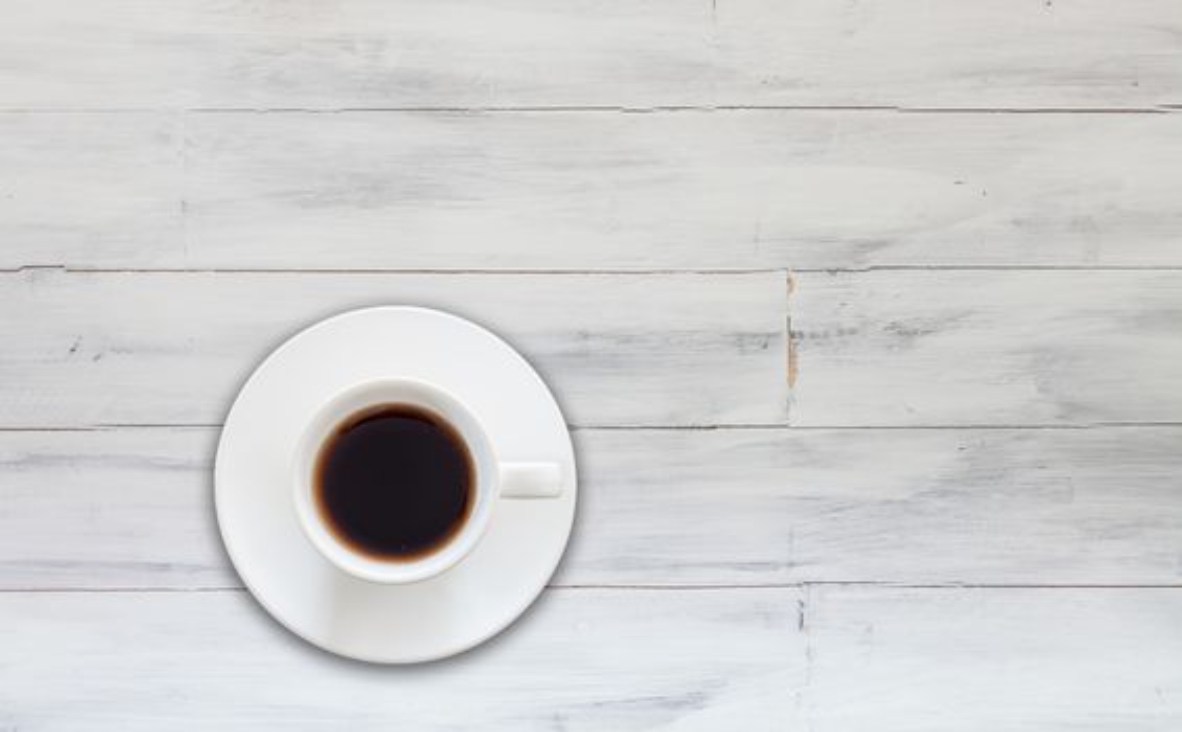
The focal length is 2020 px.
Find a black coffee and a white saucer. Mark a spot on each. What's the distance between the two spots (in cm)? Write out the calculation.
Black coffee: pixel (394, 482), depth ~ 83.9 cm
White saucer: pixel (339, 592), depth ~ 84.2 cm
Gap across the image ~ 5.2 cm
Depth gap = 84.2 - 83.9 = 0.3 cm
Straight-line distance = sqrt(gap across the image**2 + depth gap**2) = sqrt(5.2**2 + 0.3**2) = 5.2 cm
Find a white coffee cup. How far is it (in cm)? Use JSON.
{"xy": [484, 479], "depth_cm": 82.2}
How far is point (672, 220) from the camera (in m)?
0.879
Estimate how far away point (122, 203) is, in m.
0.873
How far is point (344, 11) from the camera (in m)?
0.874
